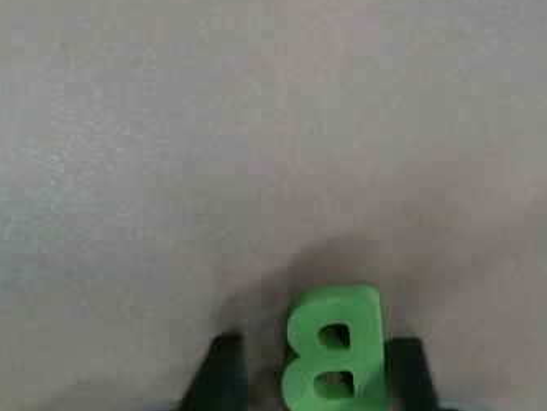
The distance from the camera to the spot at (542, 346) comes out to 15.2 centimetres.
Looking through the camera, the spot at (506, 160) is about 14.3 centimetres away.
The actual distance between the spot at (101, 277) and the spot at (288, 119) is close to 6.1 centimetres.
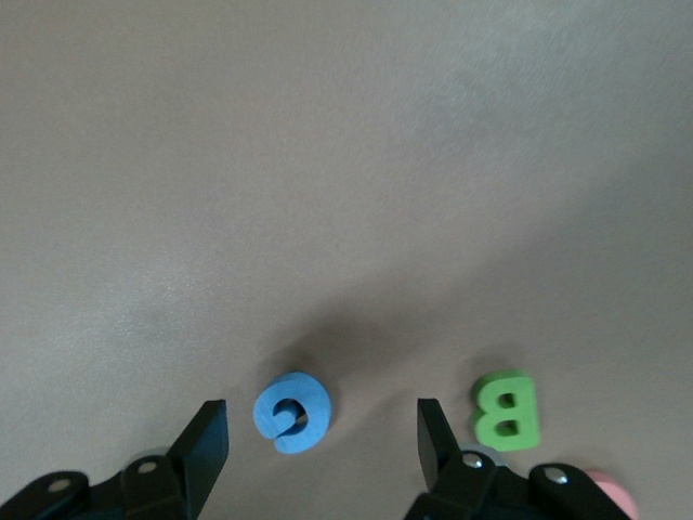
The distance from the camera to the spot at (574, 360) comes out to 17.4 centimetres.
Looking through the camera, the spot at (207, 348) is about 18.2 centimetres away.
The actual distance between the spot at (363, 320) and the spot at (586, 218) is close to 9.9 centimetres.
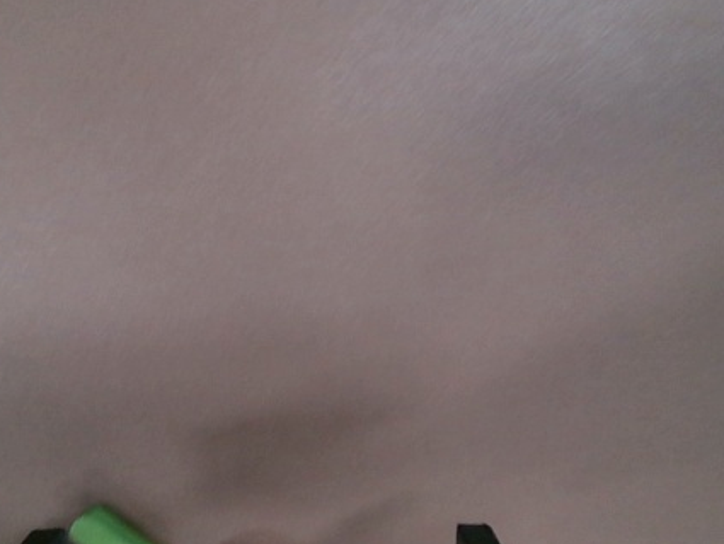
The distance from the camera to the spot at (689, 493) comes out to 19.5 centimetres.
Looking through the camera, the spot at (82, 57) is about 17.5 centimetres away.
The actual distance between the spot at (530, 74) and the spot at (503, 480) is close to 11.3 centimetres.
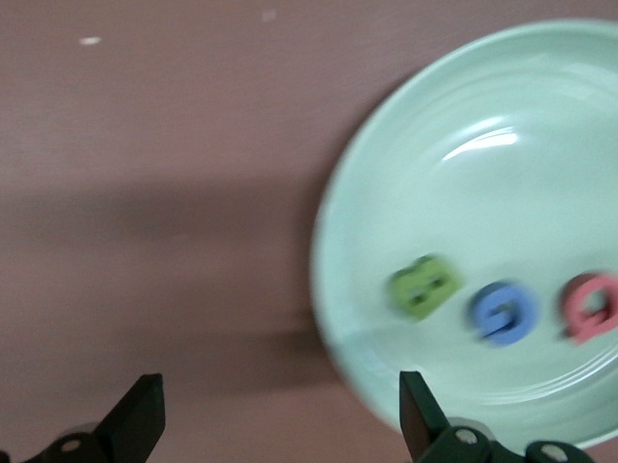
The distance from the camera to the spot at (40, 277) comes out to 19.7 centimetres.
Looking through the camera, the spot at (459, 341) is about 20.4 centimetres away.
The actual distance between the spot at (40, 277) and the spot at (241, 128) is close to 12.6 centimetres.
